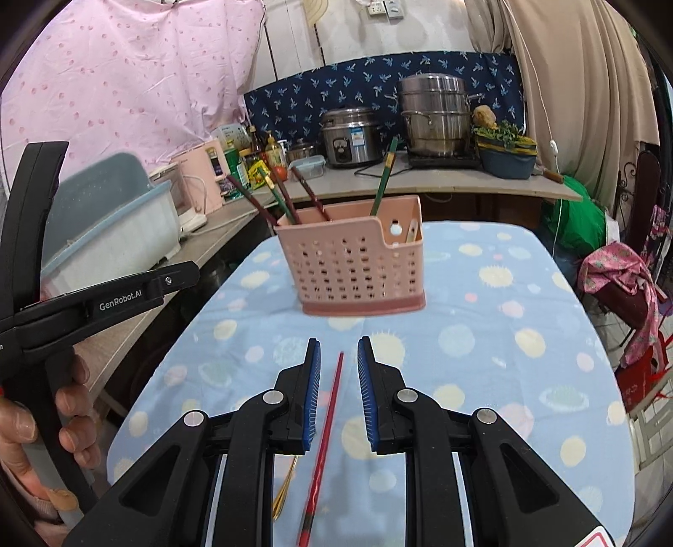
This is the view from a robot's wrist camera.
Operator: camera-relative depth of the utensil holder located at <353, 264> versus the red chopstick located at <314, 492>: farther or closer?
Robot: farther
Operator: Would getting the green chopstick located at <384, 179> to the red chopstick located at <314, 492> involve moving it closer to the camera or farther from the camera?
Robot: closer
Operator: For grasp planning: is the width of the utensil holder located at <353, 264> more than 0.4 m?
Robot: No
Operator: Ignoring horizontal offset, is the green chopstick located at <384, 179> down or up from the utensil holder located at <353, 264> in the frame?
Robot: up
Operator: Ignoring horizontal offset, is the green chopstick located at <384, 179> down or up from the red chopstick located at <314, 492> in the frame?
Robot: up
